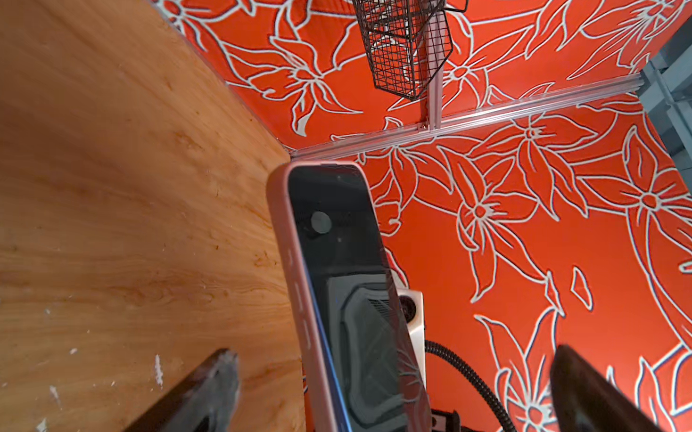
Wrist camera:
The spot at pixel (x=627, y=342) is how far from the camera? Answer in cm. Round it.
approx. 61 cm

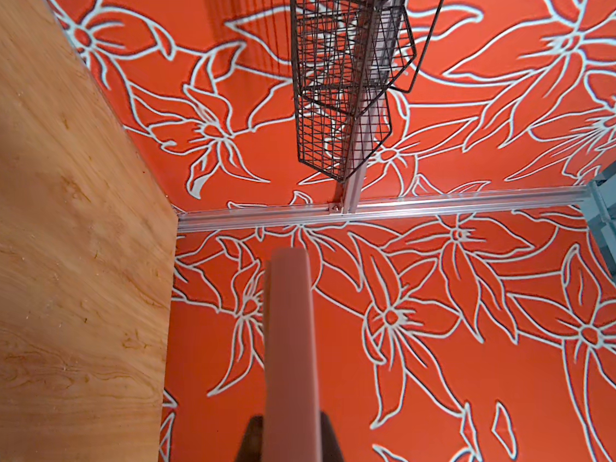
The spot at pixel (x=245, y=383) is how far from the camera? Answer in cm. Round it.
approx. 74 cm

